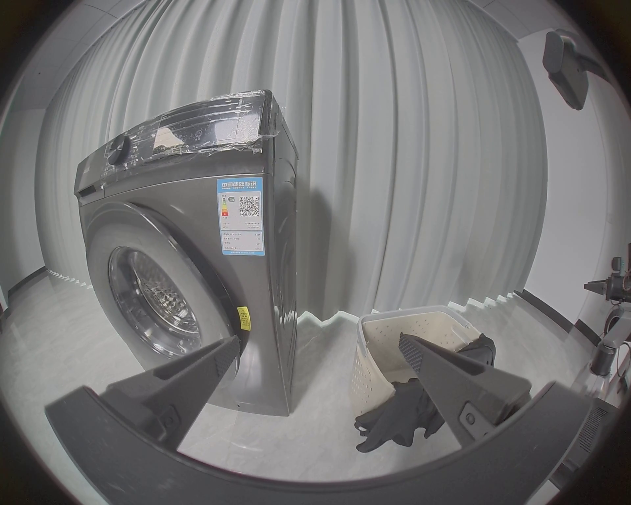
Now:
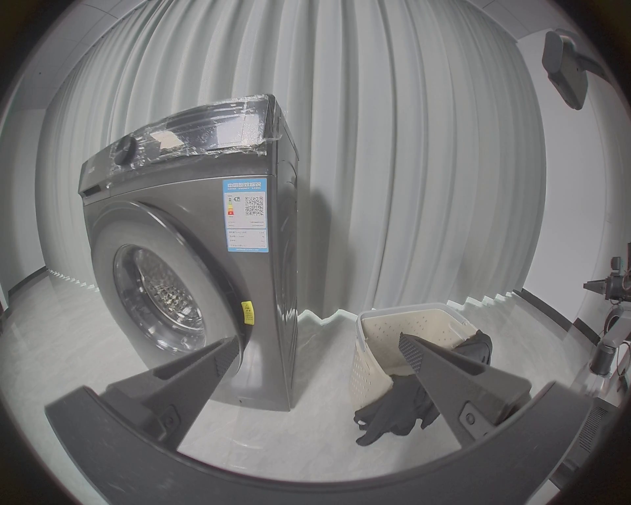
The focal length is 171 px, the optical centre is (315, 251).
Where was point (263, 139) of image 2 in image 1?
[259, 136]
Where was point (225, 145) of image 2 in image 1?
[219, 143]
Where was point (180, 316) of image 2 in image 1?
[177, 318]
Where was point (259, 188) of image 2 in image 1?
[254, 187]
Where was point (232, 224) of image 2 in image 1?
[227, 226]
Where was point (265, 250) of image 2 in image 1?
[261, 252]
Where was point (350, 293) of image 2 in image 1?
[350, 294]
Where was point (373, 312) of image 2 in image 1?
[374, 316]
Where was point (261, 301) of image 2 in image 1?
[257, 306]
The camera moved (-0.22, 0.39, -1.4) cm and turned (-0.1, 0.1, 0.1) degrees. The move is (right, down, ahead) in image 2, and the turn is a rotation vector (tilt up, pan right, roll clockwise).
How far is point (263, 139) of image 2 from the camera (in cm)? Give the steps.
In image 1: (259, 136)
Lens distortion: too large to triangulate
Depth ≈ 19.4 cm
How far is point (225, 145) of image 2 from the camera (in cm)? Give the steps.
In image 1: (219, 143)
Lens distortion: too large to triangulate
Depth ≈ 19.5 cm
